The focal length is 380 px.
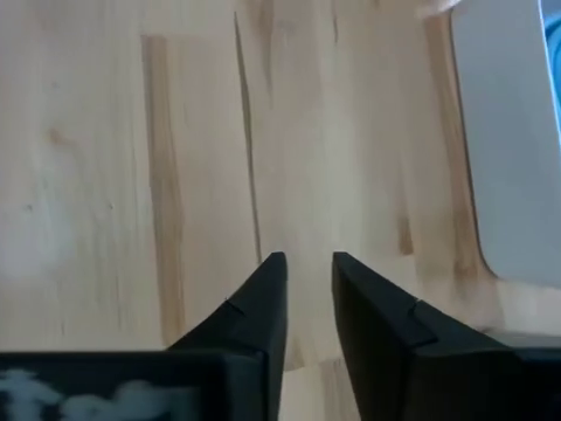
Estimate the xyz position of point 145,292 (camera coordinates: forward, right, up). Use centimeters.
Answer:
(15.3, -5.4, -3.3)

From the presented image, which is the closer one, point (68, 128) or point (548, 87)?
point (68, 128)

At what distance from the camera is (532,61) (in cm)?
18.6

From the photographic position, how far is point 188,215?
6.42 inches

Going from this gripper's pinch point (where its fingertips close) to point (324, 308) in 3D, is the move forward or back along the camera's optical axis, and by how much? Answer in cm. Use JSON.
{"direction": "forward", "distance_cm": 7.1}

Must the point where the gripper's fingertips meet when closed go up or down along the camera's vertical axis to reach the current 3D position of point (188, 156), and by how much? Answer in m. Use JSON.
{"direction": "up", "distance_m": 0.042}

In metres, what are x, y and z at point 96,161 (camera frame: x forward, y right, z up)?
(0.152, -0.074, 0.020)

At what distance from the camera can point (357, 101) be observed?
202mm

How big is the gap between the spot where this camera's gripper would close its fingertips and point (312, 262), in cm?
7.2

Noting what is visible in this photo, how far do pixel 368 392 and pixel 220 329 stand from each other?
0.129 feet

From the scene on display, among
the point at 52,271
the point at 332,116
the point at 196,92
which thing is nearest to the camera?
the point at 52,271

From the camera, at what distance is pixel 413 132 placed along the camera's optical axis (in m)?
0.213

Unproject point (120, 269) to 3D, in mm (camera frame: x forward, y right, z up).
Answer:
(151, -63, -23)

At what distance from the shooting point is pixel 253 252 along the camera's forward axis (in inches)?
6.75

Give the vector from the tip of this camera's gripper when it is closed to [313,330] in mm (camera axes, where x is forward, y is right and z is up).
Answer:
(68, 5, -38)

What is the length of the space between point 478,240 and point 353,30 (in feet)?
0.457

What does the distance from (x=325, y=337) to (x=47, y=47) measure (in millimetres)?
172

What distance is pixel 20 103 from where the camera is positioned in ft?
0.476

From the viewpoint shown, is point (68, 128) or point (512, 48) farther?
point (512, 48)

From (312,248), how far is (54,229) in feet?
0.358

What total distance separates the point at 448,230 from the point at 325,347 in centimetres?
9.8

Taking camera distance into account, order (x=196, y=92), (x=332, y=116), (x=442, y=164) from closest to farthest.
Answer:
(x=196, y=92)
(x=332, y=116)
(x=442, y=164)

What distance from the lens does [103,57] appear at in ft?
0.519

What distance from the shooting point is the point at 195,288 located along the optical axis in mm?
160

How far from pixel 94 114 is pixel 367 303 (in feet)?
0.439

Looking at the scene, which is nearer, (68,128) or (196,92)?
(68,128)

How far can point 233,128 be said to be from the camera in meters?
0.175
